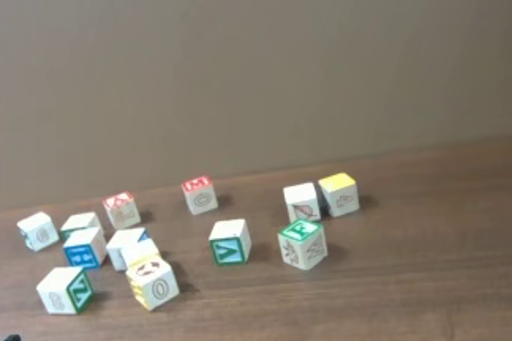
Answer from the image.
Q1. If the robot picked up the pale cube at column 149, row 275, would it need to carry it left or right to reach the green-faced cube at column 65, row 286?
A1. Left.

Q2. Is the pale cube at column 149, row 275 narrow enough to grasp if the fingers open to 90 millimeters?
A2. Yes.

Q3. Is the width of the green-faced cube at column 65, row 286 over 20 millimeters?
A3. Yes.

